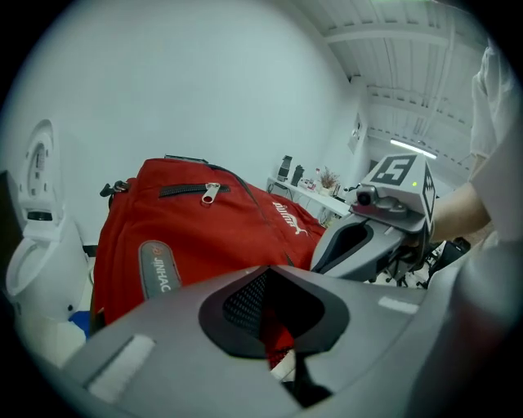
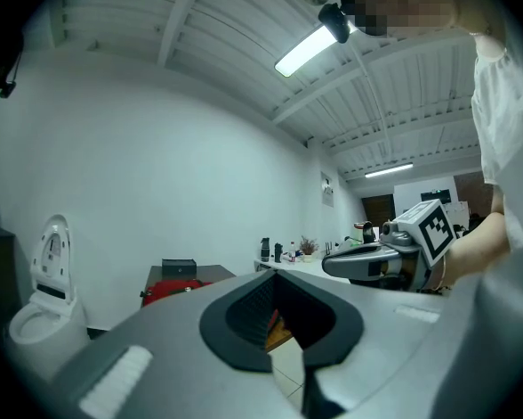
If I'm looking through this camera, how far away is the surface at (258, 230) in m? 1.51
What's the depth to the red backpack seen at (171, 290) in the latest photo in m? 0.37
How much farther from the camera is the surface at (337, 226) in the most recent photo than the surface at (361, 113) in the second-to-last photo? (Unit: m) 1.00
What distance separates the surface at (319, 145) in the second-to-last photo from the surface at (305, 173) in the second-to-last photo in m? 0.45
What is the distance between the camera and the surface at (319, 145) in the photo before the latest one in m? 1.49
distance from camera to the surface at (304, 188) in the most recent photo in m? 2.18
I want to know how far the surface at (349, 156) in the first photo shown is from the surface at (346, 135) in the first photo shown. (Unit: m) 0.48
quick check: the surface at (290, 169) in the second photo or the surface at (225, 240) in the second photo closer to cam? surface at (225, 240) in the second photo
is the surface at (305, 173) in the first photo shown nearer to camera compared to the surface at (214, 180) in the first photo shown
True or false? False
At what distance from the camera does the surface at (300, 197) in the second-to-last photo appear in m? 1.54
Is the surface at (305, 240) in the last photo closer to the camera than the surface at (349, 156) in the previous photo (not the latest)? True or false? True
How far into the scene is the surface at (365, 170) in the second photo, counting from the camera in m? 3.32
